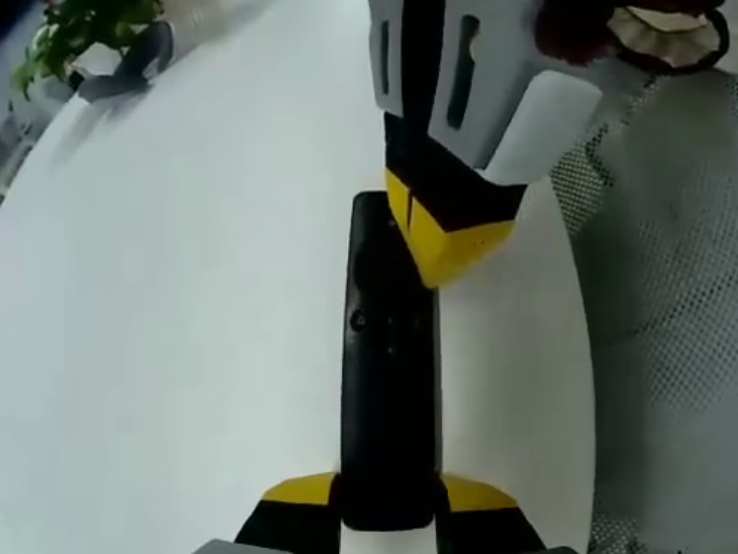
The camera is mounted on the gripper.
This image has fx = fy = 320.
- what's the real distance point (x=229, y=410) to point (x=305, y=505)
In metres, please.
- 0.080 m or so.
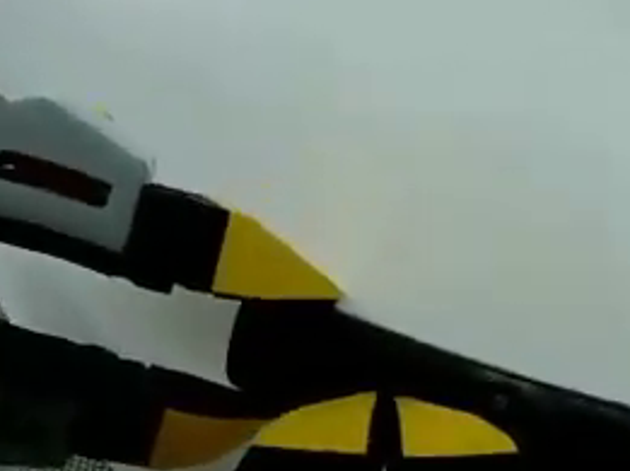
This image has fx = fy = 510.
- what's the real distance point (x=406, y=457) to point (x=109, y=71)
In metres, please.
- 0.248 m or so.
